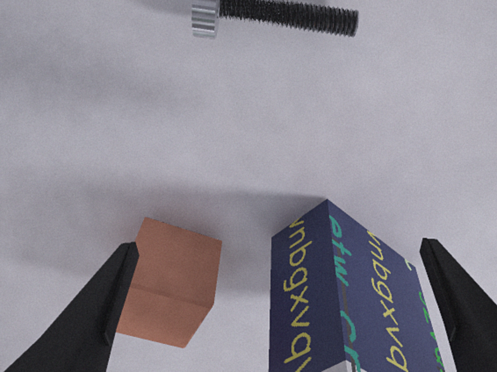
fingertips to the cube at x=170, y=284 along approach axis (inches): 1.0
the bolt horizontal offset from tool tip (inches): 0.1 right
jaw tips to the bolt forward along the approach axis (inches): 1.5
